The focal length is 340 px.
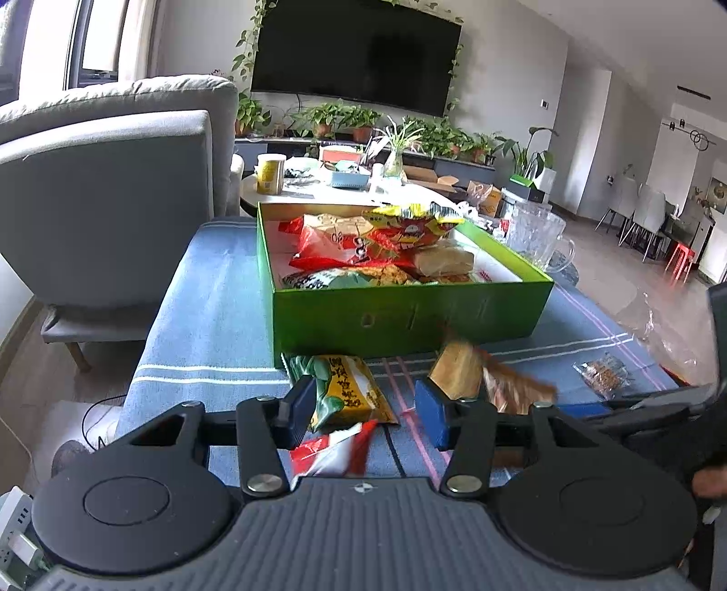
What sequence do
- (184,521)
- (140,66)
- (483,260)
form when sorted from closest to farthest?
(184,521)
(483,260)
(140,66)

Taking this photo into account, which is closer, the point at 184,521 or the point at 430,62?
the point at 184,521

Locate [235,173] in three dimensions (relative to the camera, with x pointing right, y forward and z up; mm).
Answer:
(-345, 829, 355)

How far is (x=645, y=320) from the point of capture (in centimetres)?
40.7

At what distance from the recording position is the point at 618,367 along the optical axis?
0.888ft

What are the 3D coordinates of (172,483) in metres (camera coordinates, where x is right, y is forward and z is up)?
(-0.037, 0.052, -0.035)

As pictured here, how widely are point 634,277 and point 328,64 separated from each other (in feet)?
10.77

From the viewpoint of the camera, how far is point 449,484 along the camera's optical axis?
6.0 centimetres

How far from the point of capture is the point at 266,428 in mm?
83

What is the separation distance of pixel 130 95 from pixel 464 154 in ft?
8.88

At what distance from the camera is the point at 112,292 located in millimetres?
642

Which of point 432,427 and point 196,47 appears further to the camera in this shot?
point 196,47

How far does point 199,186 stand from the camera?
1.607 feet

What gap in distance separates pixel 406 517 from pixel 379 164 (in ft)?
4.47

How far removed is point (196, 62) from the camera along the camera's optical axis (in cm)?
173.1

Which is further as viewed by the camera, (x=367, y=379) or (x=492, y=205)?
(x=492, y=205)

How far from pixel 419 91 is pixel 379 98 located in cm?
35.1

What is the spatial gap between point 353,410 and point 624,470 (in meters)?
0.17

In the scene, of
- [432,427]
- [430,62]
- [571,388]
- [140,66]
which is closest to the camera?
[432,427]

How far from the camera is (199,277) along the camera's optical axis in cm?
33.8

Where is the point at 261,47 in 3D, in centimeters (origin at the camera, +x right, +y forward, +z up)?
(-71.4, 181.8, 181.5)

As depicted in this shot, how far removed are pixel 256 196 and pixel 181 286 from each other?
0.69 metres

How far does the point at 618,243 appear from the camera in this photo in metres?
3.40
